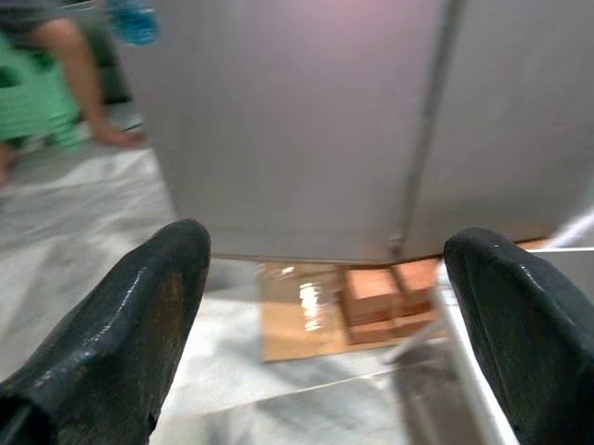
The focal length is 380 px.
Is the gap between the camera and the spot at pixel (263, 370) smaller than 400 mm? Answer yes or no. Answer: No
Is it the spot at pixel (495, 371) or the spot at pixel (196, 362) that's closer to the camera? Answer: The spot at pixel (495, 371)
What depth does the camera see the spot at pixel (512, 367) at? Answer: Roughly 72 mm
